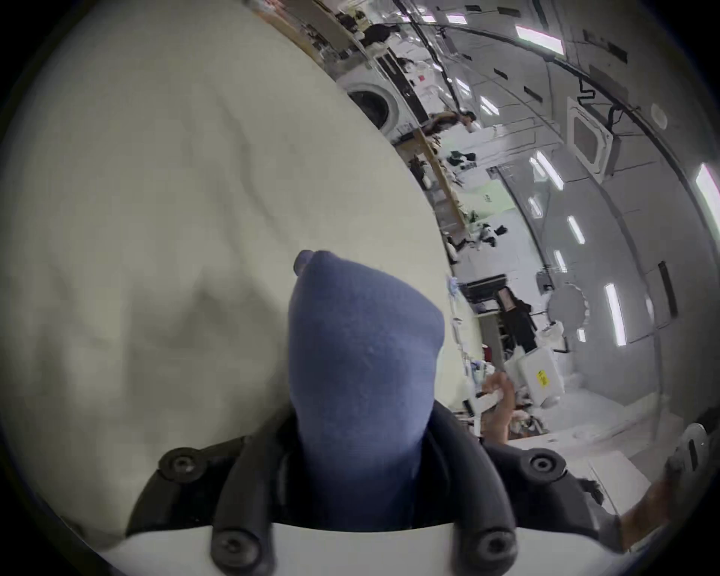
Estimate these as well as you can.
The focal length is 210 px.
the depth at the spot at pixel x=386, y=199? Answer in centimetres. Format: JSON
=> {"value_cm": 55.4}
Tell me how far into the scene the spot at pixel x=272, y=288 sits, measured from the camera. Answer in centimetres. Format: JSON
=> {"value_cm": 19.1}
The spot at pixel x=523, y=145 — depth? Answer in centimetres. Format: JSON
=> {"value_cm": 436.8}
Give the depth of the spot at pixel x=537, y=337 relative to the camera. Answer in centimetres. Format: JSON
=> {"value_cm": 27.0}
The spot at pixel x=243, y=172 or the spot at pixel x=475, y=206: which one is farther away from the camera? Format: JSON
=> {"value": "spot at pixel x=475, y=206"}
From the camera, how far is the spot at pixel x=244, y=116? Answer in centimetres. Format: JSON
=> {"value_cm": 18.9}
